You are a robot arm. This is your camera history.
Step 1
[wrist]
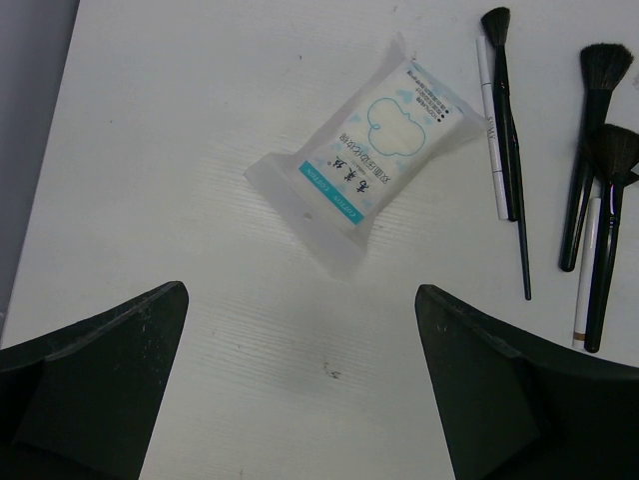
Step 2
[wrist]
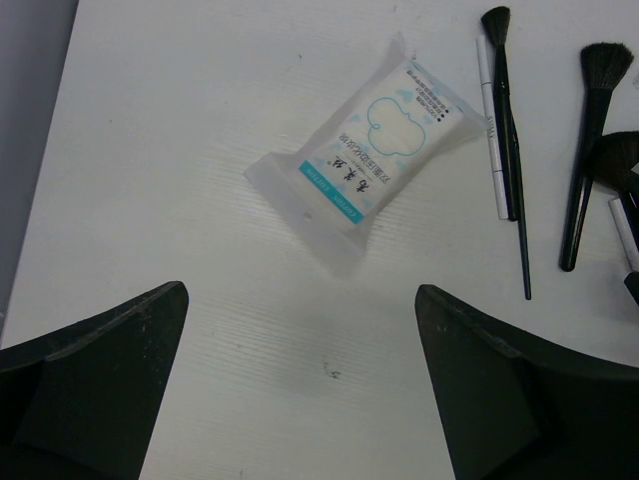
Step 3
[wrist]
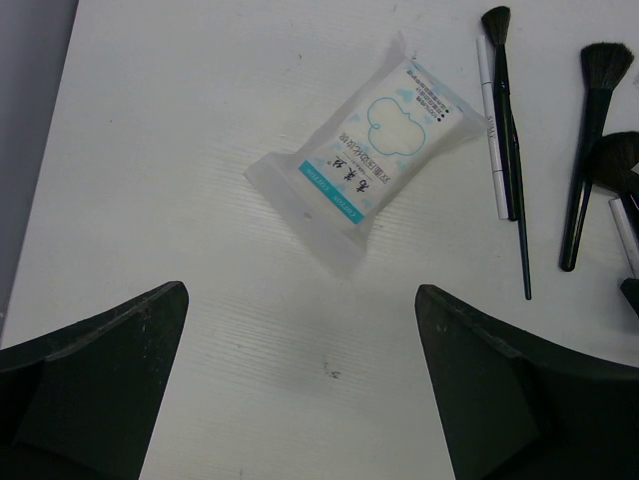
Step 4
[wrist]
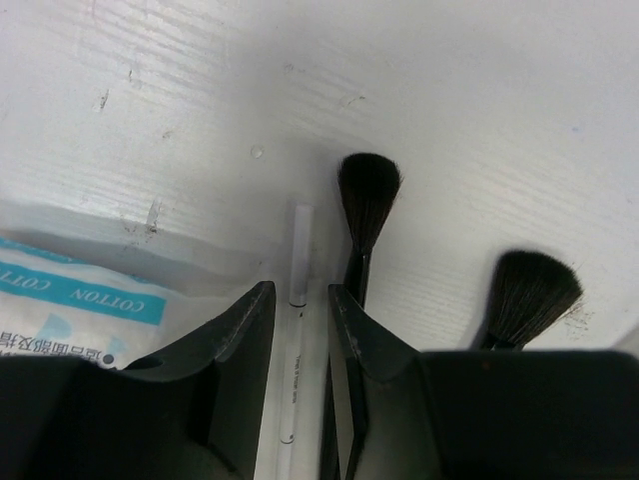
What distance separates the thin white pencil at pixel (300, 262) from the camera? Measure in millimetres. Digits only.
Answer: 150
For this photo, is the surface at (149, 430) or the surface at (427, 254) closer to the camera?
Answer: surface at (149, 430)
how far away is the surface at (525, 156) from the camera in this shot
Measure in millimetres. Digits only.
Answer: 146
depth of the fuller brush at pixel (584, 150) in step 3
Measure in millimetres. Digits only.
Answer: 314
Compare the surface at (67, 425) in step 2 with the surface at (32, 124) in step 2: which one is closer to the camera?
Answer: surface at (67, 425) in step 2
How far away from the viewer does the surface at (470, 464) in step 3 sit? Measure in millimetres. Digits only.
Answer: 99
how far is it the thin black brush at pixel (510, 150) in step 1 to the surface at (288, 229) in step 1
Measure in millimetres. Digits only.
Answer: 195
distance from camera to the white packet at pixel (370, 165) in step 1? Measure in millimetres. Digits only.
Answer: 284
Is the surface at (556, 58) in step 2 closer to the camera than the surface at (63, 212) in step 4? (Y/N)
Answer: N
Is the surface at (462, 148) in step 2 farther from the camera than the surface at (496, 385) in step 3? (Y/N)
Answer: Y
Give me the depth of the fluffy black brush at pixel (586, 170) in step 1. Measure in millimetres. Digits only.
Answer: 314
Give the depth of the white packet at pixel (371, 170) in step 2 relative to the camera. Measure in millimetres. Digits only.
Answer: 284
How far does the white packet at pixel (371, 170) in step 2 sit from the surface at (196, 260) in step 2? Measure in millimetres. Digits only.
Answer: 163
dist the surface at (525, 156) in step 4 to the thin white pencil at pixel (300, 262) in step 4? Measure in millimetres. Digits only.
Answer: 94
